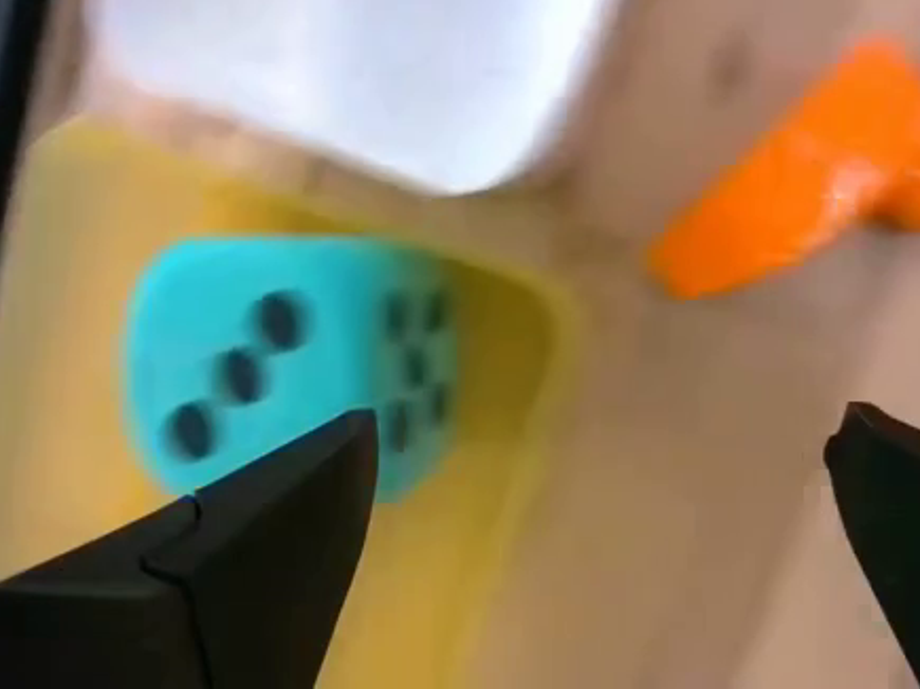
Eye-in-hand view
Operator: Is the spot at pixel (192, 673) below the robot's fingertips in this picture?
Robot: Yes.
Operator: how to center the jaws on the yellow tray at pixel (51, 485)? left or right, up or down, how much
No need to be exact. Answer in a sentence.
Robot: Centering the claw on the yellow tray means moving it 23cm to the left and 12cm down.
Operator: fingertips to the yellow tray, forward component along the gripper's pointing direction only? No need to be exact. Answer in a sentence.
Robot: Measured along the approach axis, the fingertips are short of the yellow tray by 16cm.
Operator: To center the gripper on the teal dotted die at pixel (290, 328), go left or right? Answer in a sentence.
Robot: Relative to the gripper, the teal dotted die at pixel (290, 328) is on the left.
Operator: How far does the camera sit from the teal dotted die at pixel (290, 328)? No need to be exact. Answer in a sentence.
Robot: The distance from the camera to the teal dotted die at pixel (290, 328) is 19cm.
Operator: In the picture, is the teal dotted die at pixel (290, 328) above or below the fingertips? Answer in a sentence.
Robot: In the picture, the teal dotted die at pixel (290, 328) is above the fingertips.
